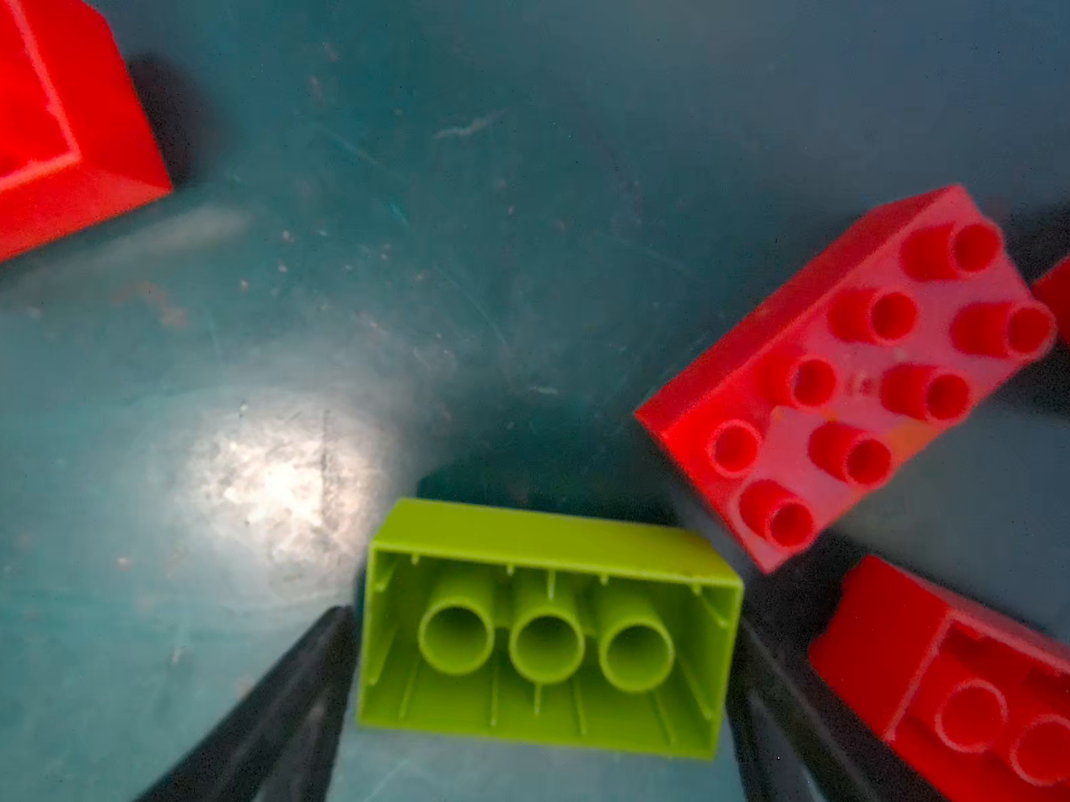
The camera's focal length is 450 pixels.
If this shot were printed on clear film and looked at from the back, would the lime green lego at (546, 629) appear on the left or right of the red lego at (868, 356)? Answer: right
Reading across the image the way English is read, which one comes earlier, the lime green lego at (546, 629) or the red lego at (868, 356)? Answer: the lime green lego
